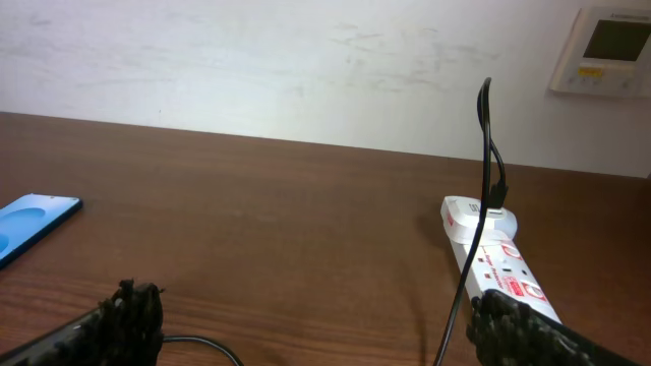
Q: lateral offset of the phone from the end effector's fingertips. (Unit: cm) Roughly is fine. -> left by 33 centimeters
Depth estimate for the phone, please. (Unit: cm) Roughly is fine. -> 37 centimeters
